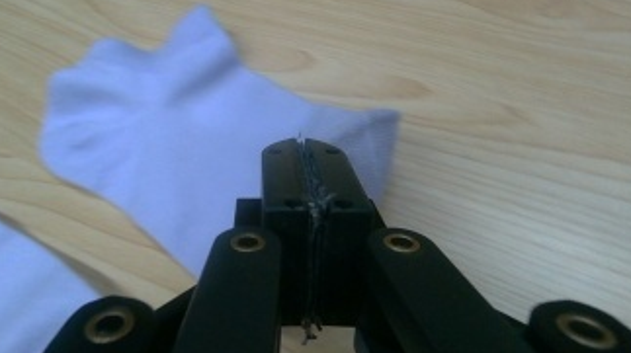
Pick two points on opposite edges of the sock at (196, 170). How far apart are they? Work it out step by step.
True size: about 8.2 cm
Endpoints: (158, 240), (251, 73)
Size in the image = sqrt((251 - 158)^2 + (240 - 73)^2) = 191 px
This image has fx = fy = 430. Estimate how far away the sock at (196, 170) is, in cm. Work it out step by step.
Depth = focal length * true size / size in the image = 430 * 8.2 / 191 = 18.5 cm
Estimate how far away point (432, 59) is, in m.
0.18
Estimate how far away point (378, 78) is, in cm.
17.8
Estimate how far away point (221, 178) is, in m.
0.17
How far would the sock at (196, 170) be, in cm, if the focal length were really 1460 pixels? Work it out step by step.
Depth = focal length * true size / size in the image = 1460 * 8.2 / 191 = 62.7 cm
